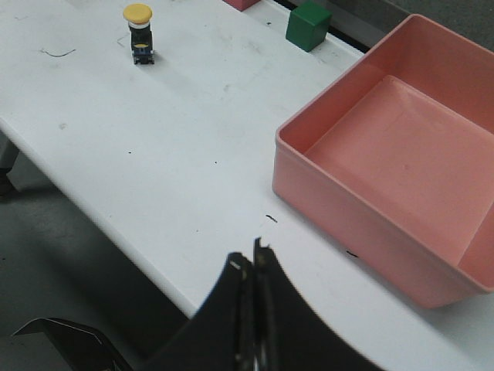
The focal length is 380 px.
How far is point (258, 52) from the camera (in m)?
0.595
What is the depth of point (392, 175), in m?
0.488
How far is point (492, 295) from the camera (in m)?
0.415
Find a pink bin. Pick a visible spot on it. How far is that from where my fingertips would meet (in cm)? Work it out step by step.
Where the fingertips would meet: pixel (254, 280), depth ≈ 11.7 cm
Pink bin: pixel (384, 161), depth ≈ 49.9 cm
Ahead = object depth − fingertip depth = 49.9 − 11.7 = 38.2 cm
Right of the fingertips ≈ 18.0 cm
Down from the fingertips ≈ -5.1 cm
Distance = √(ahead² + right² + down²) = √(38.2² + 18.0² + (-5.1)²) = 42.5 cm
